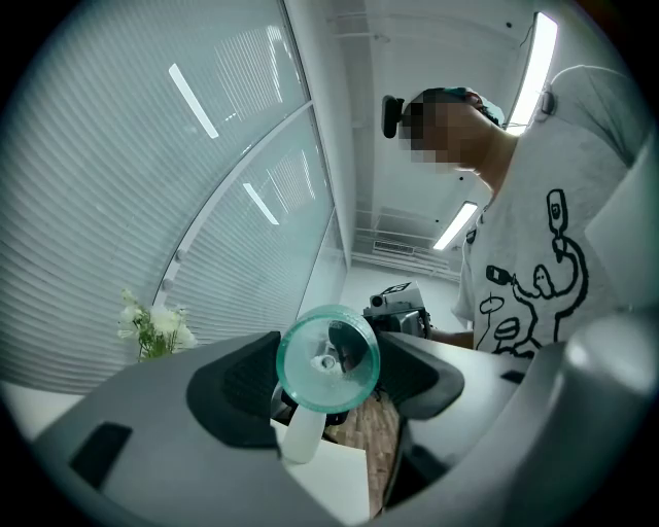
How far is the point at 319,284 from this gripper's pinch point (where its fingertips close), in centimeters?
168.8

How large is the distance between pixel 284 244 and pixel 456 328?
4303 millimetres

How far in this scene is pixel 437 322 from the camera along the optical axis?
3.12m

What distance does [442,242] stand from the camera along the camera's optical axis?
2318 millimetres

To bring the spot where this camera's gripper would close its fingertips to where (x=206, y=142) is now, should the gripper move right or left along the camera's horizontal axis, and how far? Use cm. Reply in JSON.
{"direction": "left", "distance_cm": 41.3}

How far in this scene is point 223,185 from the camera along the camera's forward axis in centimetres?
46.4

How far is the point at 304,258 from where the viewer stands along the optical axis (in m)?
1.26

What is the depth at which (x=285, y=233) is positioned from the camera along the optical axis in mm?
943

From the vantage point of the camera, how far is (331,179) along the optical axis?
1412 millimetres

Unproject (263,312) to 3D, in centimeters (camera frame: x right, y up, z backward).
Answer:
(-39.7, -30.3, -84.4)

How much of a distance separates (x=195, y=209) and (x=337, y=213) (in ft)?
5.27

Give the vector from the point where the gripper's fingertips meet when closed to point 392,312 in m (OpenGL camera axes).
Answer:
(0.087, -0.025, -0.110)

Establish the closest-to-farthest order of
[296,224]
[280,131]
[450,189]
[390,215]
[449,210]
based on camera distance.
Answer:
[280,131] → [296,224] → [450,189] → [449,210] → [390,215]

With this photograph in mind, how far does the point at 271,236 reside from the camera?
32.19 inches

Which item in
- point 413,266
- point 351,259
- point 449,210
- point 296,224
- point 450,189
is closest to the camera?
point 296,224

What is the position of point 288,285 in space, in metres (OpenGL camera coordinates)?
(-0.304, -0.180, -1.098)

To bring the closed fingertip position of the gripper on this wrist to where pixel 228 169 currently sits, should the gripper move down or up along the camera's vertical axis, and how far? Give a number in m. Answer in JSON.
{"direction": "up", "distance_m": 0.398}

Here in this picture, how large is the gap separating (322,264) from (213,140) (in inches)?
58.61

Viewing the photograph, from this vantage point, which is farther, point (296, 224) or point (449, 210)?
point (449, 210)

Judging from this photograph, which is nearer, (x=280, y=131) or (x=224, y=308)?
(x=224, y=308)

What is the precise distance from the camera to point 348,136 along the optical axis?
5.413 feet

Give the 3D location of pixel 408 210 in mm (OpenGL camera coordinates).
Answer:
(1512, 986, -2745)

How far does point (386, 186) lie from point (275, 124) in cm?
227.4

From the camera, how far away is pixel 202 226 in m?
0.43

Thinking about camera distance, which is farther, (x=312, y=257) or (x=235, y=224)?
(x=312, y=257)

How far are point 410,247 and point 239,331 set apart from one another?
3.40 meters

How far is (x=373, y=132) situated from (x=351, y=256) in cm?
266.6
